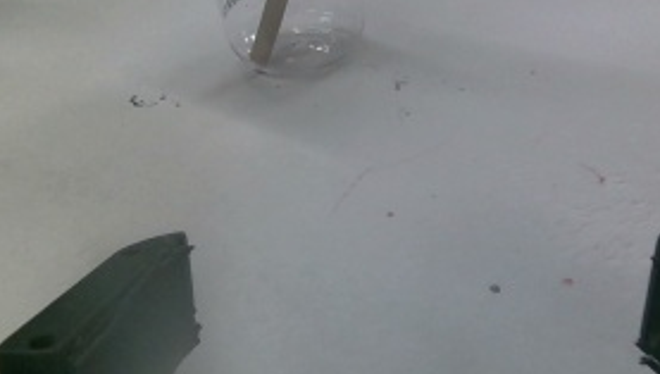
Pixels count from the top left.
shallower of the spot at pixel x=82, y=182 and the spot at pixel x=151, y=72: The spot at pixel x=82, y=182.
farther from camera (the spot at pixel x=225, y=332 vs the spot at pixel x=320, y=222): The spot at pixel x=320, y=222.
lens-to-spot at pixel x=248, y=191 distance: 20.3cm.
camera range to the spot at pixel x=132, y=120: 25.5cm.
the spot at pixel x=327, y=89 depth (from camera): 25.4cm.
